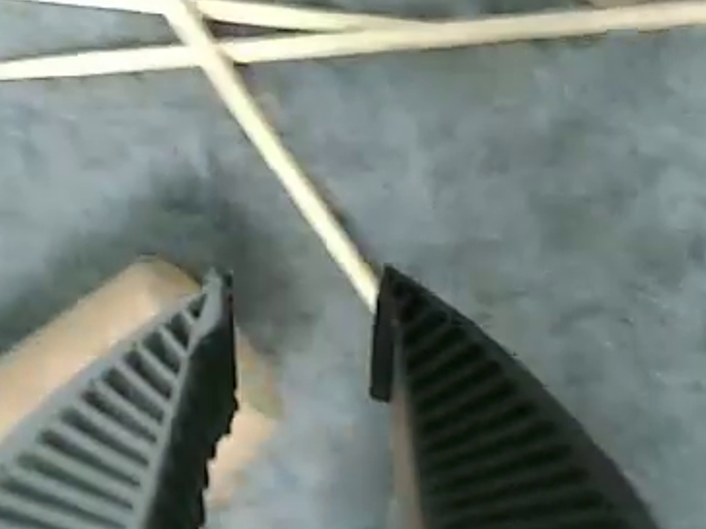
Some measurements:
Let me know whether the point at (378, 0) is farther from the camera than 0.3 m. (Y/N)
N.
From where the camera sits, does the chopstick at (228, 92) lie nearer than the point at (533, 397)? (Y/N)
N.
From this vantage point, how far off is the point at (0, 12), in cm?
Roughly 21.1 cm from the viewpoint.
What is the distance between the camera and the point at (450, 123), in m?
I'd say 0.221 m.
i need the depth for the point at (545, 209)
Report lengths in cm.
Roughly 22.9 cm from the viewpoint.
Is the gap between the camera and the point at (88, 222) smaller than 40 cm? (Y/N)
Y.
